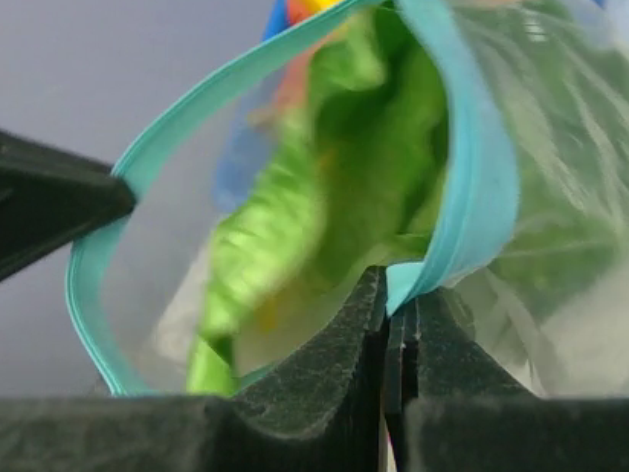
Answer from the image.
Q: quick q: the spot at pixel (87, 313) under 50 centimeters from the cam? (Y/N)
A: Y
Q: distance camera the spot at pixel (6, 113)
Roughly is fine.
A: 69 centimeters
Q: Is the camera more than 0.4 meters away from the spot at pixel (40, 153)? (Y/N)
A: N
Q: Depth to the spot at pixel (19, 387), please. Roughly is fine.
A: 78 centimeters
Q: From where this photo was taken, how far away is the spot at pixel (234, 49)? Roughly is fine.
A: 78 centimeters
